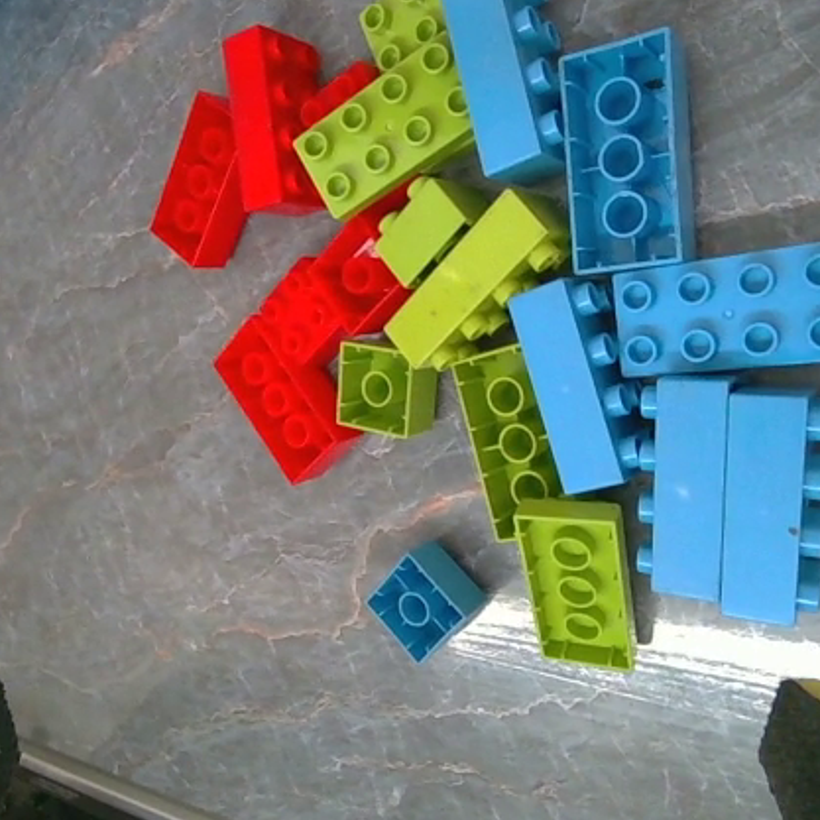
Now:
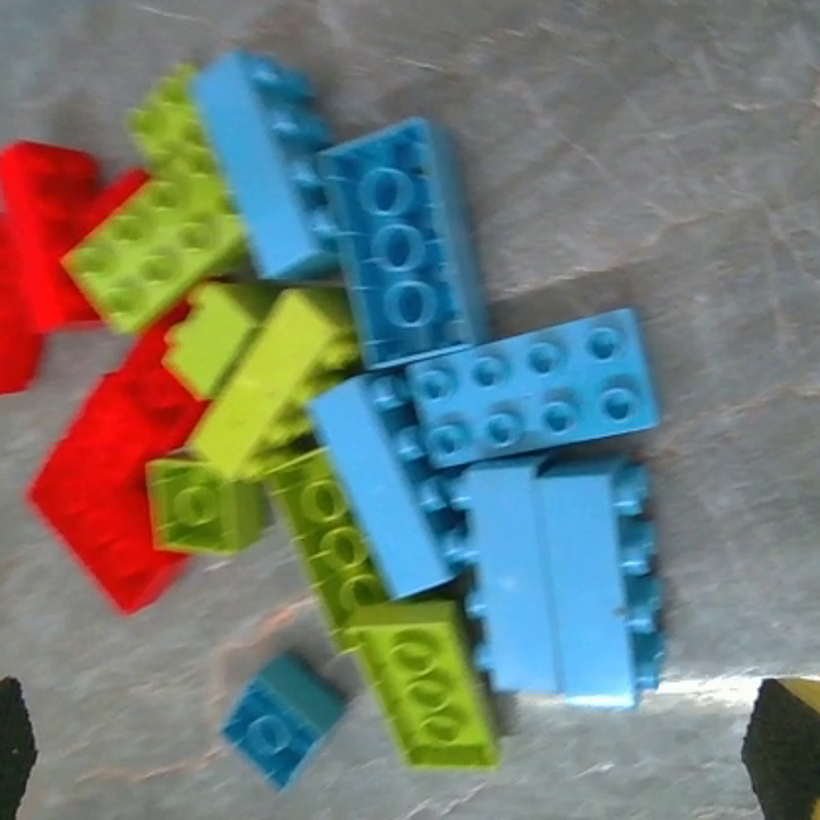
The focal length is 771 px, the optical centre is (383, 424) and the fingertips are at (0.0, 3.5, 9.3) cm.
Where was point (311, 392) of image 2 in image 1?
[512, 291]
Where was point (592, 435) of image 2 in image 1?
[793, 360]
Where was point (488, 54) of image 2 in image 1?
out of view
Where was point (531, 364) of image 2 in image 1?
[740, 284]
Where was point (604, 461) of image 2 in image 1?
[796, 389]
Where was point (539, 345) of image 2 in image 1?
[753, 265]
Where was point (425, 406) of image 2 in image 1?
[623, 315]
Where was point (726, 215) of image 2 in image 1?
out of view
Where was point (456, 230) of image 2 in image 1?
[680, 146]
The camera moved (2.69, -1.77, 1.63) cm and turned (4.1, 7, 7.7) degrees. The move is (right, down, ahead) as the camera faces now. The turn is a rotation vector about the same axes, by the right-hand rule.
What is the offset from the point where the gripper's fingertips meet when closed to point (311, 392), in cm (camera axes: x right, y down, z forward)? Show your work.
Same point in image 1: (512, 291)
Lens distortion: small
Without the rotation = (512, 291) rotated by (-4.1, -7, -7.7) degrees = (401, 339)
Disparity in x = 401 - 311 = 90 px
Pixels from centre = 401 - 383 = 18 px
Depth = (focal length · move right - pixels from centre · move ahead) / disparity = (771 · 2.69 - 18 · 1.63) / 90 = (2073.99 - 29.34) / 90 = 2044.65 / 90 = 22.7 cm
Right of the camera = (x - centre x) · depth / focal length = (311 - 383) · 22.7 / 771 = -2.1 cm
Down from the camera = (y - centre y) · depth / focal length = (392 - 424) · 22.7 / 771 = -0.9 cm
Offset = (right, down, depth) - fingertips = (-2.1, -0.9, 22.7) - (0.0, 3.5, 9.3) = (-2.1, -4.4, 13.4) cm
Between the fingers? no
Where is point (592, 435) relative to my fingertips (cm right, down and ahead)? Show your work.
Same point in image 1: (793, 360)
Lens distortion: small
Without the rotation = (793, 360) rotated by (-4.1, -7, -7.7) degrees = (670, 372)
Disparity in x = 670 - 592 = 78 px
Pixels from centre = 670 - 383 = 287 px
Depth = (focal length · move right - pixels from centre · move ahead) / disparity = (771 · 2.69 - 287 · 1.63) / 78 = (2073.99 - 467.81) / 78 = 1606.18 / 78 = 20.6 cm
Right of the camera = (x - centre x) · depth / focal length = (592 - 383) · 20.6 / 771 = 5.6 cm
Down from the camera = (y - centre y) · depth / focal length = (435 - 424) · 20.6 / 771 = 0.3 cm
Offset = (right, down, depth) - fingertips = (5.6, 0.3, 20.6) - (0.0, 3.5, 9.3) = (5.6, -3.2, 11.3) cm
Between the fingers? no
